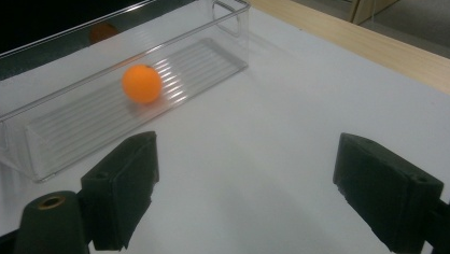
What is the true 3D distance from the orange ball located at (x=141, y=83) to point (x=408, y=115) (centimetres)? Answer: 26.1
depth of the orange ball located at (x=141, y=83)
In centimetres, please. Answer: 23.7
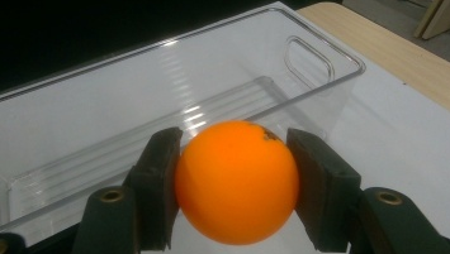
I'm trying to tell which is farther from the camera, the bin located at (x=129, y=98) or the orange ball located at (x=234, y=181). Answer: bin
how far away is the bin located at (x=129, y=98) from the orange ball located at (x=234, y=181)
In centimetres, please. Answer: 17.0
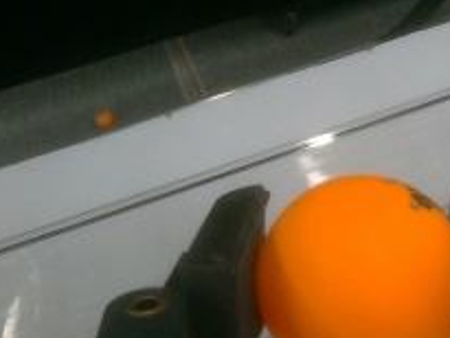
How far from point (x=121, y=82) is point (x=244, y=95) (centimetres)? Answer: 118.1
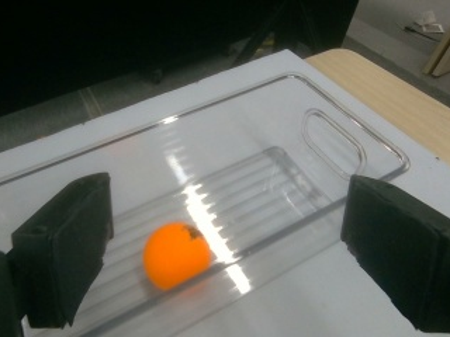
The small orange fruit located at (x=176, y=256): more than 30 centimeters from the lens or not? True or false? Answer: False.
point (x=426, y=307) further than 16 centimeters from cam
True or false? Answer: False.
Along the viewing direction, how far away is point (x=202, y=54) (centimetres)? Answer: 158.5
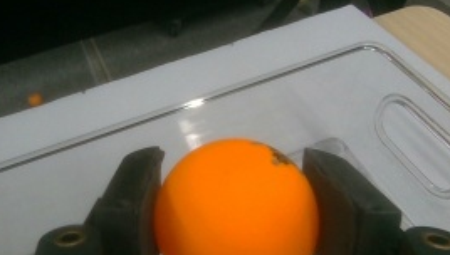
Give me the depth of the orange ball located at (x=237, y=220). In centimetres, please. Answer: 7.6
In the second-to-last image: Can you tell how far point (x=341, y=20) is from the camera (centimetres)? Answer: 138.1
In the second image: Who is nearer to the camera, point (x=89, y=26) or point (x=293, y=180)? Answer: point (x=293, y=180)
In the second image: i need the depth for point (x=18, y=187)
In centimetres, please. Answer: 20.4
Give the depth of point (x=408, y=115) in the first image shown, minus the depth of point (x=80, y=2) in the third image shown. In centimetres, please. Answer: -96.3
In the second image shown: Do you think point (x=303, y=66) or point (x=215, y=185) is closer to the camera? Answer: point (x=215, y=185)
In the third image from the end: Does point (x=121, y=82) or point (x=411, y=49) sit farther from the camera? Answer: point (x=121, y=82)
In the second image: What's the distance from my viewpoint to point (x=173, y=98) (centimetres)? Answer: 25.0
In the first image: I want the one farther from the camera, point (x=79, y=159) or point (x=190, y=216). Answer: point (x=79, y=159)
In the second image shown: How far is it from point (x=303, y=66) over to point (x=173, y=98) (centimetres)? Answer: 11.8
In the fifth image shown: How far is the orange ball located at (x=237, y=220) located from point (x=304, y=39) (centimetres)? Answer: 26.9
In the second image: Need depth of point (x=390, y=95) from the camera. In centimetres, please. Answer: 26.9
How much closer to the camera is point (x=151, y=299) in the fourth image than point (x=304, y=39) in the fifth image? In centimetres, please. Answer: 13.3
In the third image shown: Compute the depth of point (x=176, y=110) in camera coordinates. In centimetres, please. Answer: 28.0
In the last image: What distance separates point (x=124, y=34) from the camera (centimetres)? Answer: 144.0
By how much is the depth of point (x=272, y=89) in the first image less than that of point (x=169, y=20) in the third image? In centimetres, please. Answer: 102.2
